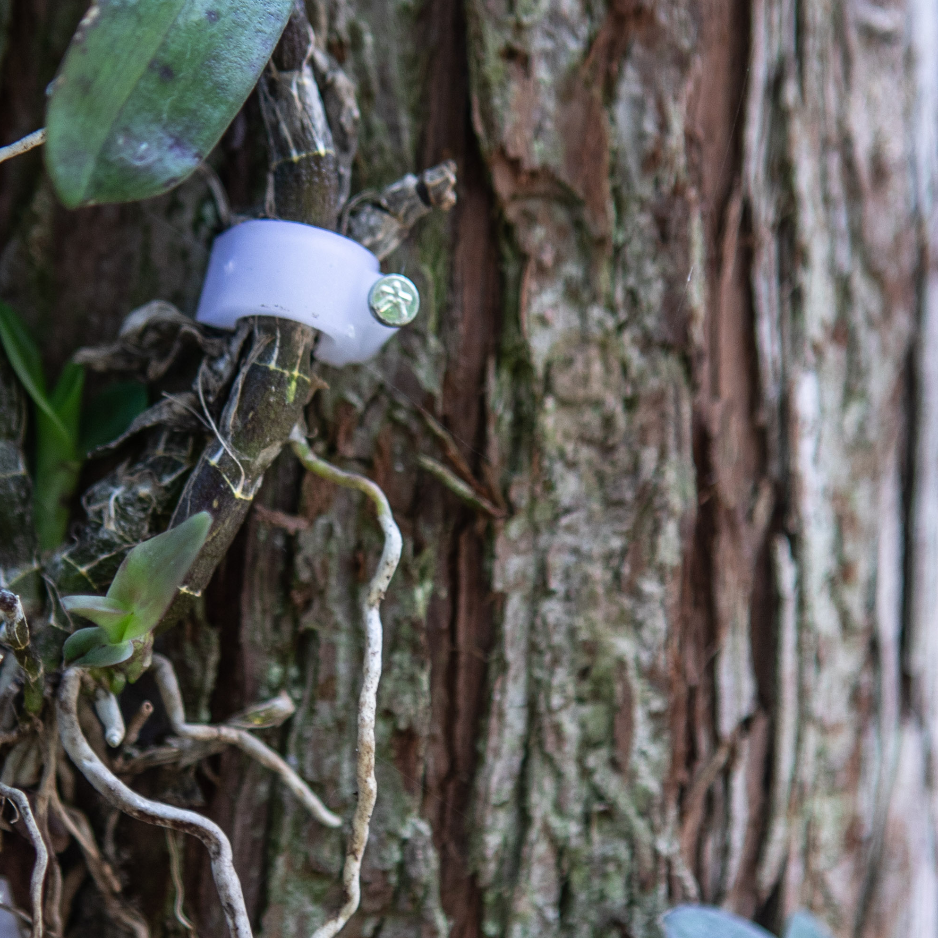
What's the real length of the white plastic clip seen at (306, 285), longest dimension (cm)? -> 2.2
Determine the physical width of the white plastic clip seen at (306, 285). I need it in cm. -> 1.1
